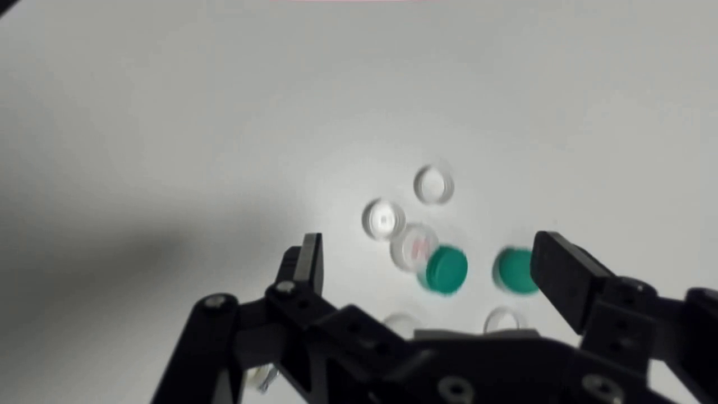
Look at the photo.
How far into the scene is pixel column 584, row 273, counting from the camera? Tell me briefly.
Pixel column 584, row 273 appears at a camera distance of 12 cm.
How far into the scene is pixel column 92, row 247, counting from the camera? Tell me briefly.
Pixel column 92, row 247 appears at a camera distance of 24 cm.
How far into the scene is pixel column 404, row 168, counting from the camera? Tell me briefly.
Pixel column 404, row 168 appears at a camera distance of 32 cm.
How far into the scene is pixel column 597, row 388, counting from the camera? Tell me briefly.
Pixel column 597, row 388 appears at a camera distance of 7 cm.
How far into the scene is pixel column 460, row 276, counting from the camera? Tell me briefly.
Pixel column 460, row 276 appears at a camera distance of 32 cm.
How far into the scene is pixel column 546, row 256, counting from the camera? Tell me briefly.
Pixel column 546, row 256 appears at a camera distance of 15 cm.
